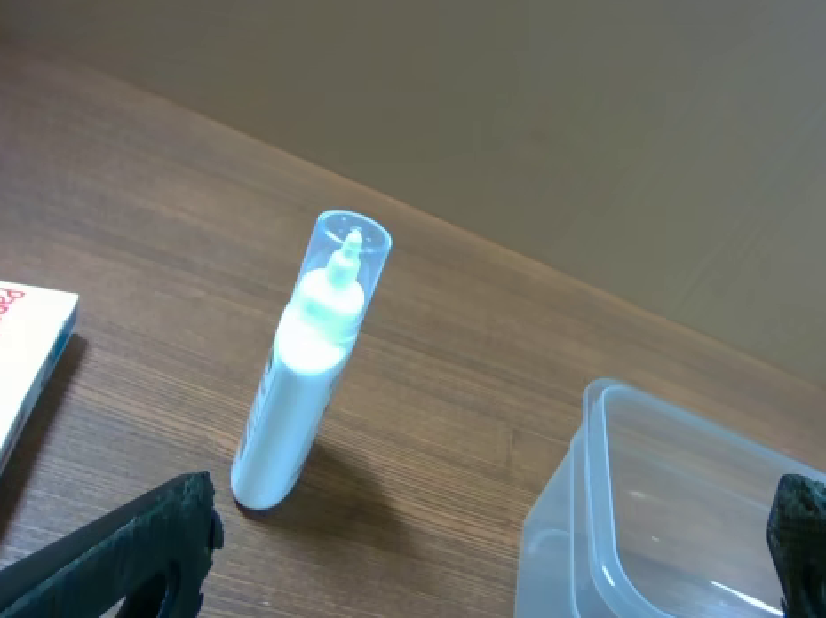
Turning the camera which way, left or right, would succeed in moving the white box at pixel x=0, y=324 toward the centre of the frame?
Answer:
Left.
Of the left or right border of the picture, which does the container at pixel x=643, y=547 sit away from?
Answer:
Left.
